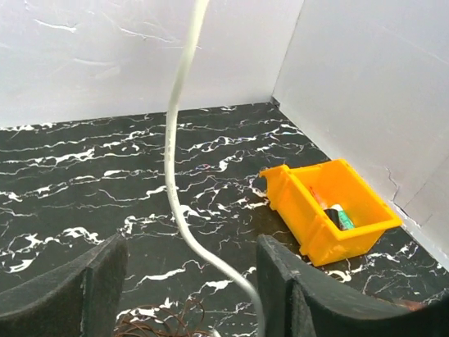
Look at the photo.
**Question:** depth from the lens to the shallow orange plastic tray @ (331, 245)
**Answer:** Depth: 0.46 meters.

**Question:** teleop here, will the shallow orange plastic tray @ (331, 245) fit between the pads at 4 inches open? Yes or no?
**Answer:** No

